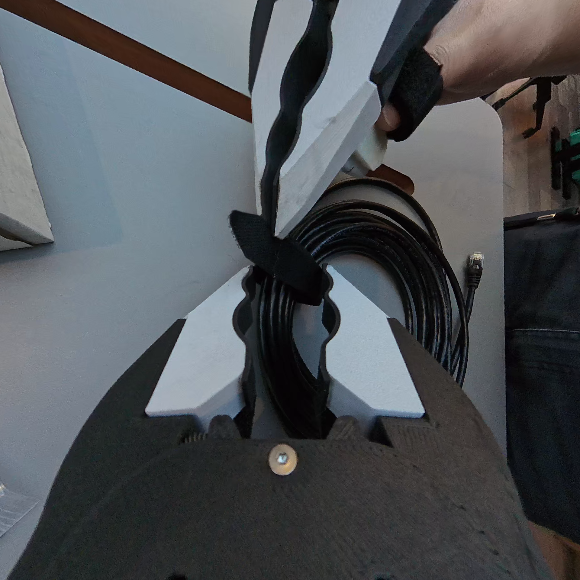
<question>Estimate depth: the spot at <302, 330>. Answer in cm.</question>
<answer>Its depth is about 18.2 cm.</answer>
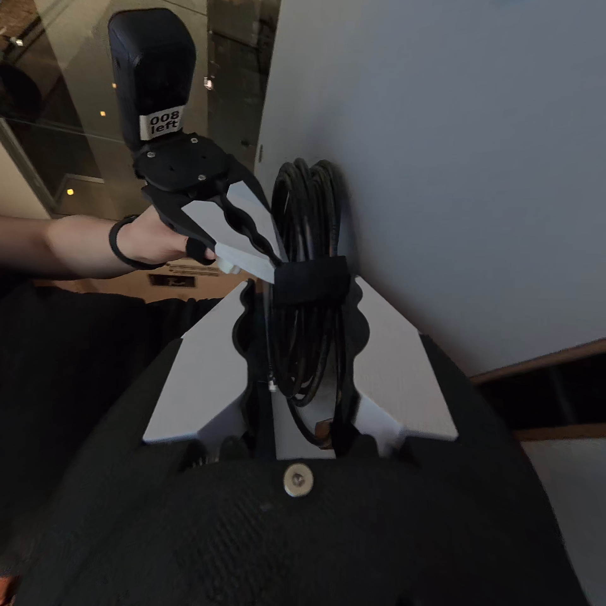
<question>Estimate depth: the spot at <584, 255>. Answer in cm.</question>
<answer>Its depth is about 6.4 cm.</answer>
